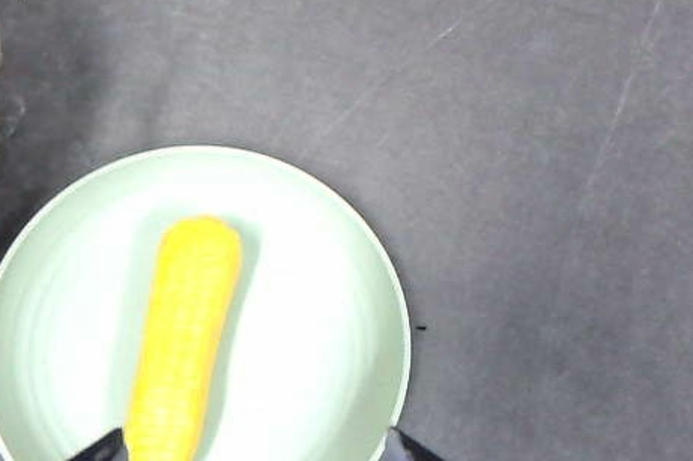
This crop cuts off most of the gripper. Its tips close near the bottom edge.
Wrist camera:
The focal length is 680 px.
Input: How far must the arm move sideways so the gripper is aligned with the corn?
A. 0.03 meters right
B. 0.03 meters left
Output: B
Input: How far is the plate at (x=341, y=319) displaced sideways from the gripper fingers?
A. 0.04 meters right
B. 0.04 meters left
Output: A
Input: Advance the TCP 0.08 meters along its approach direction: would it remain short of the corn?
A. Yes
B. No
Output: A
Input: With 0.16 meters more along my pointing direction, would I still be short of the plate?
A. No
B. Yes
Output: B
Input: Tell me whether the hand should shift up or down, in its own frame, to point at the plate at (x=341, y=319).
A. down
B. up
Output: A
